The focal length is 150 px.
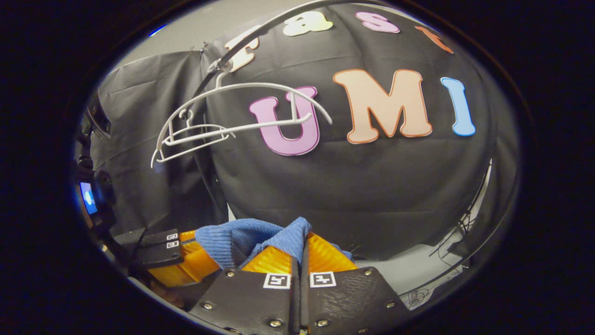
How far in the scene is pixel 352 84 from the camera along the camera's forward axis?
16.22 inches

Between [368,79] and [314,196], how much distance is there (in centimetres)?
57.2

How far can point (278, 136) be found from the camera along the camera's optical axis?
58.2 centimetres

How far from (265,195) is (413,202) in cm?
70.3

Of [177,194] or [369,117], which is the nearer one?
[369,117]

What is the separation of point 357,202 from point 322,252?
0.546 meters

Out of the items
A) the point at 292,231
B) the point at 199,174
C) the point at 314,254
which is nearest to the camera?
the point at 314,254

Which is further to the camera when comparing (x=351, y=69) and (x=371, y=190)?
(x=371, y=190)

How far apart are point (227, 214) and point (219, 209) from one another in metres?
0.082

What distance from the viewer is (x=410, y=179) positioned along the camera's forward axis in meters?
0.476

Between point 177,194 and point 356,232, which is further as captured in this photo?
point 356,232

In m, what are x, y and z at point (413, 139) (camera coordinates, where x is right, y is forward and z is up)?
(0.421, 0.417, 0.130)

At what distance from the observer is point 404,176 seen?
1.575 ft

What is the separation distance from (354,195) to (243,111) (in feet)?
2.077

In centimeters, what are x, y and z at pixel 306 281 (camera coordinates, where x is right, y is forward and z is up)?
(0.4, 6.4, -7.2)

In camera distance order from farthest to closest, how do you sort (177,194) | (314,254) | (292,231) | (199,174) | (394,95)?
(199,174)
(177,194)
(394,95)
(292,231)
(314,254)

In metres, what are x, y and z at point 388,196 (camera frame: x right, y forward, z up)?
(0.373, 0.532, -0.119)

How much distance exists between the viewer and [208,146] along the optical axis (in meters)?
0.668

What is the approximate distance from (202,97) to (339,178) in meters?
0.536

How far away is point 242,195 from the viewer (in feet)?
2.460

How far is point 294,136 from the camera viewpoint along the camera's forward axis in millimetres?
568

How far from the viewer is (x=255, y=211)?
0.774 metres

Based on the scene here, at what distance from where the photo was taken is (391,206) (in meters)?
0.545
